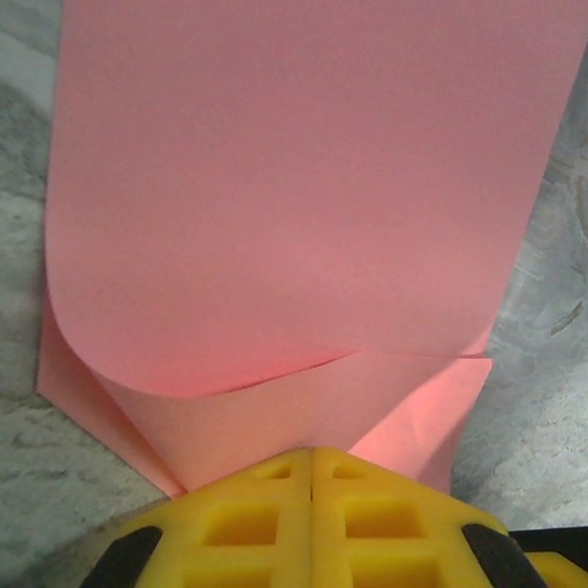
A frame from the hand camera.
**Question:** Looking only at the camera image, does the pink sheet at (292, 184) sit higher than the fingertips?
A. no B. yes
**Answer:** B

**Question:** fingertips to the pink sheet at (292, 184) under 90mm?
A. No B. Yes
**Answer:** B

